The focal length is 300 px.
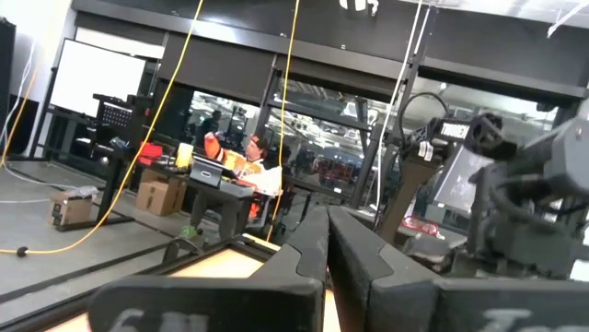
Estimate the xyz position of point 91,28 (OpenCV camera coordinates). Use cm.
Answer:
(-265.1, -180.9, 379.0)

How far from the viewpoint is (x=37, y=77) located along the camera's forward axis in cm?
356.1

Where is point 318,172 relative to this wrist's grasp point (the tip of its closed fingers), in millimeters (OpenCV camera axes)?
(245, 29, 3421)

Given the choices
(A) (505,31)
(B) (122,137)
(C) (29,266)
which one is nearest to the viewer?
(C) (29,266)

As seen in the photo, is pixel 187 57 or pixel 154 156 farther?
pixel 187 57

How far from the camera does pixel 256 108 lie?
3530mm

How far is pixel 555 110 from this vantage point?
2986 mm

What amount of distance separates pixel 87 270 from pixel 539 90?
13.375ft

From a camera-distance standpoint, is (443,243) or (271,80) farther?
(271,80)

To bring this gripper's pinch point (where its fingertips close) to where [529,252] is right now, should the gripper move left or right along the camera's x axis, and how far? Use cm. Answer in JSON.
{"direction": "right", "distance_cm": 20.6}

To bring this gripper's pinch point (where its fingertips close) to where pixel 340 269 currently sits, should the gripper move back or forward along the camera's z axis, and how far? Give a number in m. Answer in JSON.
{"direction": "back", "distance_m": 0.026}

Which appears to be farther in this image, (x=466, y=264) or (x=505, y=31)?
(x=505, y=31)

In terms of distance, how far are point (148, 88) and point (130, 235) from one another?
1794 mm

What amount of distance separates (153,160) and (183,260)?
1880 mm

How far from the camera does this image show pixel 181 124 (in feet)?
11.83

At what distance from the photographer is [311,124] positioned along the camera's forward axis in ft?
11.62

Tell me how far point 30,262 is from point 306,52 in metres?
2.96

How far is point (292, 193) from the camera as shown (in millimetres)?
3548

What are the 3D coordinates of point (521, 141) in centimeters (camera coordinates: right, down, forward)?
(24.9, -3.0, 32.7)

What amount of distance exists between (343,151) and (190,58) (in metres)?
2.14

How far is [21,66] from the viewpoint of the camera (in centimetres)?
344.9

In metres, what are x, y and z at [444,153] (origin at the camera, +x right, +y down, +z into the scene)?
(0.294, -0.031, 0.594)

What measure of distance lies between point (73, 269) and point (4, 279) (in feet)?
1.07

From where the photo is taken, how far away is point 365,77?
3.25m

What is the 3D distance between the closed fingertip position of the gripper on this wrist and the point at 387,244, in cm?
3.7

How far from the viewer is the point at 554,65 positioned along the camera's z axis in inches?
109.68

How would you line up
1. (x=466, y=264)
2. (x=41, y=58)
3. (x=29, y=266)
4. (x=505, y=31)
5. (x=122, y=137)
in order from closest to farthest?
(x=466, y=264)
(x=29, y=266)
(x=122, y=137)
(x=505, y=31)
(x=41, y=58)
